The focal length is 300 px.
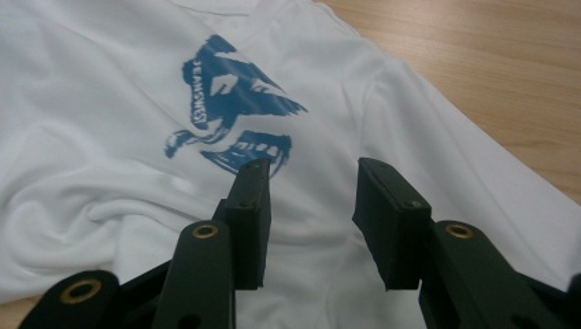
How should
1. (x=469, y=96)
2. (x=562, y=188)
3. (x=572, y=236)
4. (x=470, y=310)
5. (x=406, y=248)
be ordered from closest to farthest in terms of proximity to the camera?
1. (x=470, y=310)
2. (x=406, y=248)
3. (x=572, y=236)
4. (x=562, y=188)
5. (x=469, y=96)

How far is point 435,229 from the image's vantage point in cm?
6.8

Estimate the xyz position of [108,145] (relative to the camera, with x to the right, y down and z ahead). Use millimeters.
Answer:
(-74, -7, 122)

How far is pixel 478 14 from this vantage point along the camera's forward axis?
0.588 feet

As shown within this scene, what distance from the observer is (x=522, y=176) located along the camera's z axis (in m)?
0.12

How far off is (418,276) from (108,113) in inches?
5.27

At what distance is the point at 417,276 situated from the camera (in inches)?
2.88

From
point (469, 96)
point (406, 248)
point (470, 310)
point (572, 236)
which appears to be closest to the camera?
point (470, 310)

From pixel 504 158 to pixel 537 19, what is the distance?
0.364ft

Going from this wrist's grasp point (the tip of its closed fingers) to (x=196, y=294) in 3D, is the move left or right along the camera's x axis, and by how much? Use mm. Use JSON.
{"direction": "left", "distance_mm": 25}

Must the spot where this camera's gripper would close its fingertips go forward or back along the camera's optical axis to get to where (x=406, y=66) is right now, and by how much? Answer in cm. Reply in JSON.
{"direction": "forward", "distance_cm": 3.1}

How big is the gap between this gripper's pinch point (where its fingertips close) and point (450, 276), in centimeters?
6.0

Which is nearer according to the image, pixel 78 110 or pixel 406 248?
pixel 406 248

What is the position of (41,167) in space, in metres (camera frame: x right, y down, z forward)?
(-0.094, 0.001, 0.112)

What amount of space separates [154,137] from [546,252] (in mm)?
143

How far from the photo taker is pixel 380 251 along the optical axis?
79mm

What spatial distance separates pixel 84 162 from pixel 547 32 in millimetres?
246

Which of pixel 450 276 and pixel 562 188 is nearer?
pixel 450 276

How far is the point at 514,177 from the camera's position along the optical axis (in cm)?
11.1

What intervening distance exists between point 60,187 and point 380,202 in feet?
0.36

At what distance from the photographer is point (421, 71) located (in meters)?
0.16

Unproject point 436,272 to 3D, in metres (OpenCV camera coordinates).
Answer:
(0.033, 0.024, 0.066)

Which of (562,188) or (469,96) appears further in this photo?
(469,96)

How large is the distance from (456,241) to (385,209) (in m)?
0.02

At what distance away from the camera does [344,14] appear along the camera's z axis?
183 millimetres

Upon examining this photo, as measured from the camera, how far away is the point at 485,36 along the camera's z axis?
0.17 m

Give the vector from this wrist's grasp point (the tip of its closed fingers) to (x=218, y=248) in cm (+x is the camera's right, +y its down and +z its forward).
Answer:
(-2.4, 1.1, -5.0)
